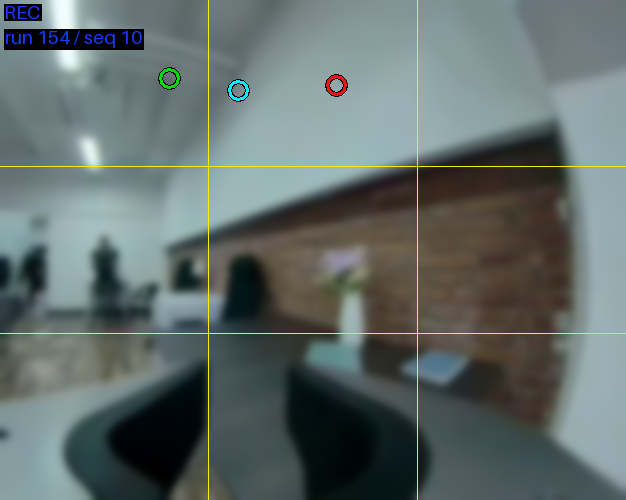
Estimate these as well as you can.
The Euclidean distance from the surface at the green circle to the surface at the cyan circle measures 106cm.
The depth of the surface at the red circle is 96cm.
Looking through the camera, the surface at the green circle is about 188cm away.
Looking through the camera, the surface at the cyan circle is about 166cm away.
